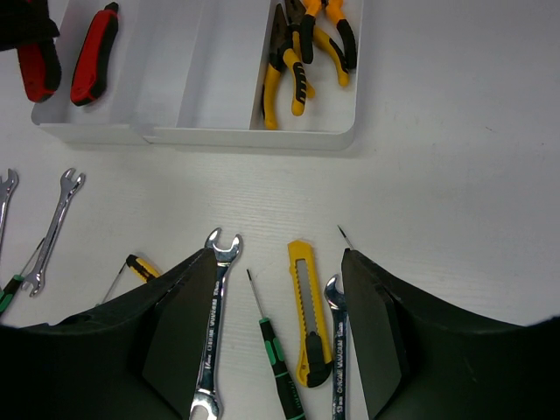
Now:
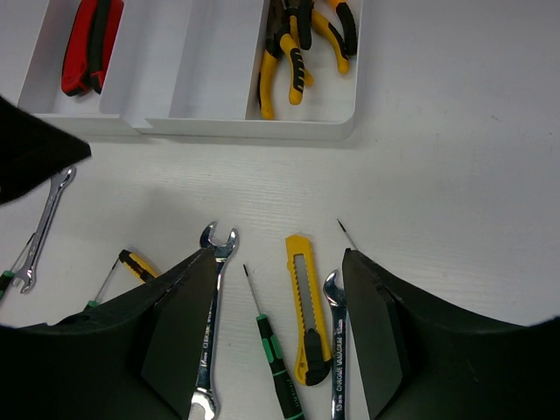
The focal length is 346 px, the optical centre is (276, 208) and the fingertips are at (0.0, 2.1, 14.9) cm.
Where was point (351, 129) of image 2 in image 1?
[351, 138]
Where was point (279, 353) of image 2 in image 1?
[281, 356]
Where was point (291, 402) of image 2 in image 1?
[293, 404]
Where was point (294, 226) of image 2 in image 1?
[296, 232]
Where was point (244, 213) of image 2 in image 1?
[248, 220]
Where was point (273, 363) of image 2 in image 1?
[275, 365]
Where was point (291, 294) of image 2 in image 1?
[293, 298]
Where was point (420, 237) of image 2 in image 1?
[418, 243]
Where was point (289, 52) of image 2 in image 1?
[291, 65]
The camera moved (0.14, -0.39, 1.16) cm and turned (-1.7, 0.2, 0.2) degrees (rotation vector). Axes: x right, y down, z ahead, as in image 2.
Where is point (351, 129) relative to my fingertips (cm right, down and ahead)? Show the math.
In image 1: (351, 138)
Lens distortion: small
Without the rotation = (351, 138) rotated by (1.7, -0.2, -0.2) degrees = (350, 127)
Parallax in y = 127 - 129 = -2 px, too small to triangulate
Depth by eye ≈ 32.5 cm
Right of the camera = (x - centre x) · depth / focal length = (351 - 276) · 32.5 / 346 = 7.0 cm
Down from the camera = (y - centre y) · depth / focal length = (129 - 208) · 32.5 / 346 = -7.4 cm
Offset = (right, down, depth) - fingertips = (7.0, -7.4, 32.5) - (0.0, 2.1, 14.9) = (7.0, -9.5, 17.6) cm
Is that point where the fingertips would close? no
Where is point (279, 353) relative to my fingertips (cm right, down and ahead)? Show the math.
In image 1: (281, 356)
Lens distortion: small
Without the rotation = (281, 356) rotated by (1.7, -0.2, -0.2) degrees = (280, 344)
Parallax in y = 344 - 353 = -9 px, too small to triangulate
Depth by eye ≈ 29.4 cm
Right of the camera = (x - centre x) · depth / focal length = (279 - 276) · 29.4 / 346 = 0.3 cm
Down from the camera = (y - centre y) · depth / focal length = (353 - 208) · 29.4 / 346 = 12.3 cm
Offset = (right, down, depth) - fingertips = (0.3, 12.3, 29.4) - (0.0, 2.1, 14.9) = (0.3, 10.2, 14.5) cm
Is that point where the fingertips would close? no
